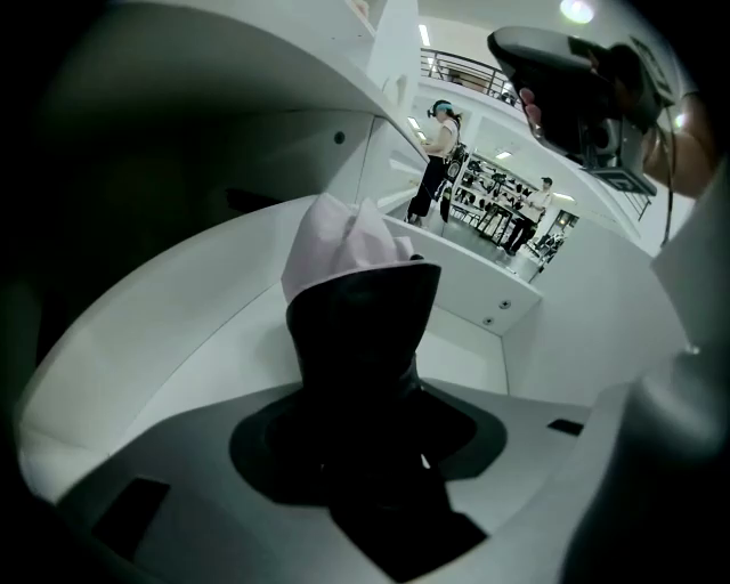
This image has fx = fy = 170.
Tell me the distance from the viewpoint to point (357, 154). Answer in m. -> The camera is separated from point (357, 154) by 0.182m.
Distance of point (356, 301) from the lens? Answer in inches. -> Point (356, 301) is at a depth of 2.9in.
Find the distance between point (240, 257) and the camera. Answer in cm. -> Along the camera's viewing axis, point (240, 257) is 11.5cm out.
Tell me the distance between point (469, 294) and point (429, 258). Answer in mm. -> Measured in 3D, the distance from point (469, 294) to point (429, 258) is 67mm.
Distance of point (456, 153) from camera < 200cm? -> yes
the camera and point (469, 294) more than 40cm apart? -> no
